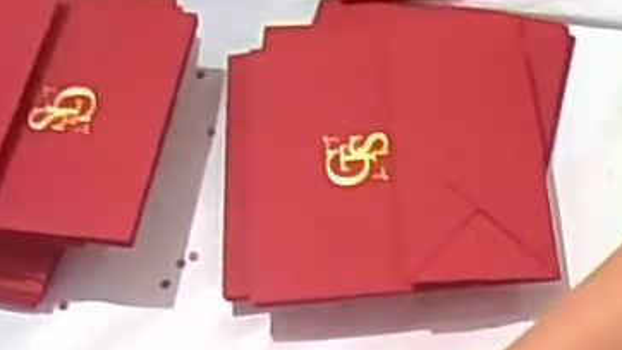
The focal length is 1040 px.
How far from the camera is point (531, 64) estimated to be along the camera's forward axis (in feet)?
1.772

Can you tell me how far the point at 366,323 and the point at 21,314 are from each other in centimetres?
16.7

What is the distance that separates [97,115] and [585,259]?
0.805 ft

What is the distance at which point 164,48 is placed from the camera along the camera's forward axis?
0.532 metres

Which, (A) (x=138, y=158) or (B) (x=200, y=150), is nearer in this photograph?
(A) (x=138, y=158)

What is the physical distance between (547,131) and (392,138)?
80mm

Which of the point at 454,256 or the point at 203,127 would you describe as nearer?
the point at 454,256

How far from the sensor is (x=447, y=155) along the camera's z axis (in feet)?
1.634

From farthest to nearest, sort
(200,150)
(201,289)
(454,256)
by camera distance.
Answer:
(200,150) → (201,289) → (454,256)

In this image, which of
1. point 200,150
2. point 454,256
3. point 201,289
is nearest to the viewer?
point 454,256

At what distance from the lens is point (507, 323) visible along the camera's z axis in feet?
1.568

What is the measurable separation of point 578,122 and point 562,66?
3.7 cm

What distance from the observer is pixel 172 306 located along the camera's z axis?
1.665 ft

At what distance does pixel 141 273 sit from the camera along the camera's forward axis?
51.3cm

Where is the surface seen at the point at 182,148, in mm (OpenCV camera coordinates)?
(-68, -14, 561)

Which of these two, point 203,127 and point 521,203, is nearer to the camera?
point 521,203

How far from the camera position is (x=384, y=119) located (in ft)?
1.671

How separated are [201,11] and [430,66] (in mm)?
152

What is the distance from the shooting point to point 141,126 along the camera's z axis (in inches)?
20.06

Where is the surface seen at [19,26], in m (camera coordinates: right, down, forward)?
(-0.150, -0.077, 0.550)

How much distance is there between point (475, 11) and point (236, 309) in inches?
8.36

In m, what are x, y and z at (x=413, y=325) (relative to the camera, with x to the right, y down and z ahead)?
(0.047, 0.069, 0.480)

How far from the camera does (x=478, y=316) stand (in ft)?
1.567
